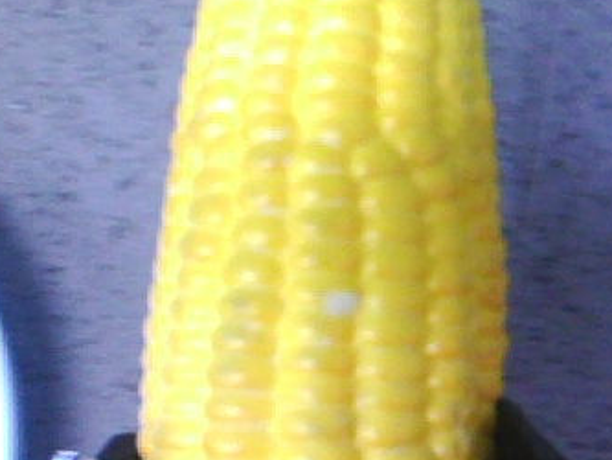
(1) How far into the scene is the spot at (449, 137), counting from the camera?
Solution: 10.4 centimetres
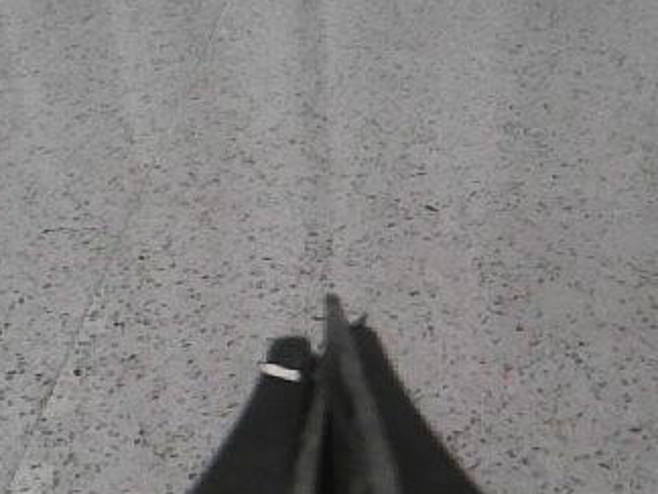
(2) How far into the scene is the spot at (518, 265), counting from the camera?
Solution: 37.6 centimetres
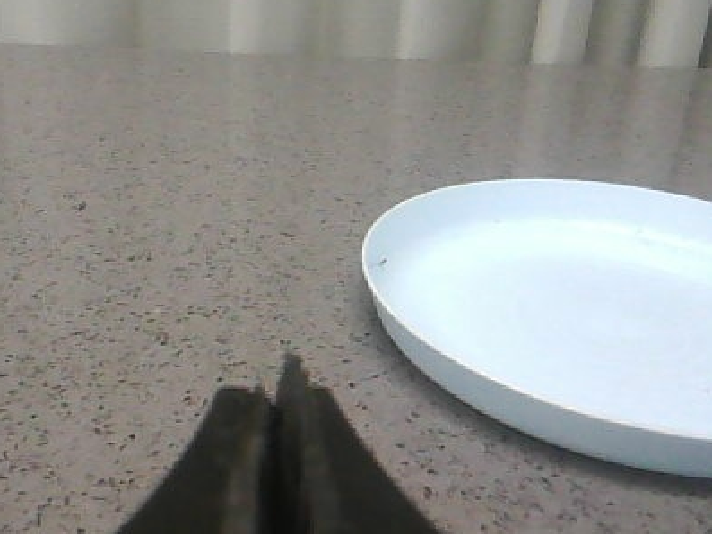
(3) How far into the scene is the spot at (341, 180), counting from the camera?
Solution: 43.8 centimetres
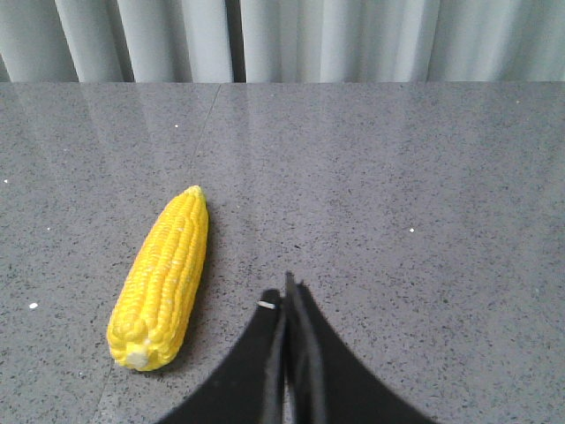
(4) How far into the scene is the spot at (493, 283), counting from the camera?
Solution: 34.2 centimetres
